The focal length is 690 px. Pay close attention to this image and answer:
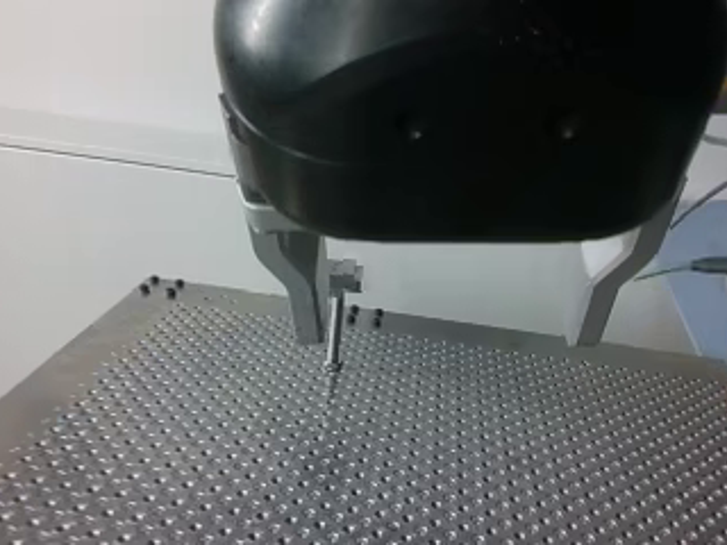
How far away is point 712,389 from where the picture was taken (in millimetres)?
724

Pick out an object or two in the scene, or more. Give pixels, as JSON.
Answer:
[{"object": "clip", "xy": [335, 319]}]

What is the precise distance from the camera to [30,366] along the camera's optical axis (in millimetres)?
1481

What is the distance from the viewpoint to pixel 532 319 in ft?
4.216

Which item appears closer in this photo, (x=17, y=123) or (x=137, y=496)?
(x=137, y=496)

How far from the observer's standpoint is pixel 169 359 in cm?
67.0

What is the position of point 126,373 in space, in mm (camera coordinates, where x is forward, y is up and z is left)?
(638, -92, 216)

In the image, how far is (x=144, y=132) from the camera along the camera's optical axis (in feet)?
4.753

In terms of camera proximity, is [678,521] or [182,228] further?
[182,228]

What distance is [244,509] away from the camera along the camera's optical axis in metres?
0.482

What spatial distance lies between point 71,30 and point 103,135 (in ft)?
0.776

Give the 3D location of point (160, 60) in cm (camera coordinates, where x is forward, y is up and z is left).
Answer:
(143.8, 42.9, 41.0)

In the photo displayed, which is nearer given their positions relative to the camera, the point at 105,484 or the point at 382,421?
the point at 105,484

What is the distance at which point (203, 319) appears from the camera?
2.494 ft

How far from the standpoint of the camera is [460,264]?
1.269 m

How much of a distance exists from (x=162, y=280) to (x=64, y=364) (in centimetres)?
22.0

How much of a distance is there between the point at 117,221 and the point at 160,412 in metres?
0.832

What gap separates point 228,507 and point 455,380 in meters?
0.283
